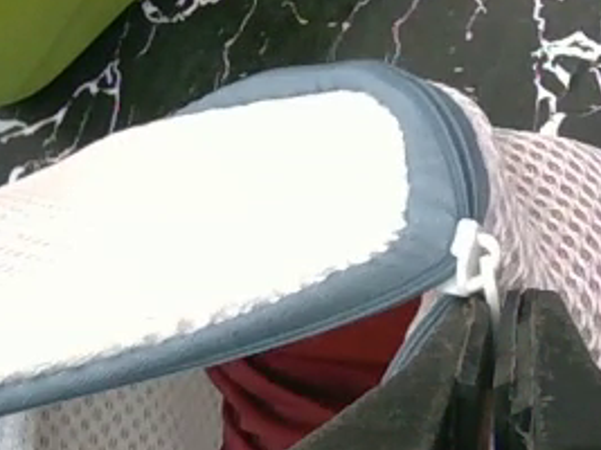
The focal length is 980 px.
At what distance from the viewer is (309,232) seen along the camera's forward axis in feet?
0.456

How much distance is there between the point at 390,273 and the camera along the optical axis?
0.132 m

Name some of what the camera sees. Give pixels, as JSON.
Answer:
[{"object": "bra", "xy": [300, 376]}]

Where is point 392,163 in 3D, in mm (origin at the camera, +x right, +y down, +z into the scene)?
(14, -9, 145)

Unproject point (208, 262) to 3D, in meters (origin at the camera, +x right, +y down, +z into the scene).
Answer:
(-0.012, 0.005, 0.141)

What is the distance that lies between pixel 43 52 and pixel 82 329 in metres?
0.263

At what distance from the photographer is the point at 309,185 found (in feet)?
0.485

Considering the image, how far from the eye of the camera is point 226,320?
0.435ft

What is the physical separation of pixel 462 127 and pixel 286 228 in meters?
0.031

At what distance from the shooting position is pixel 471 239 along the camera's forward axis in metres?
0.134

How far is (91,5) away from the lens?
14.68 inches

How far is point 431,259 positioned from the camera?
134 mm

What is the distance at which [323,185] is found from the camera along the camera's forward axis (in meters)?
0.147
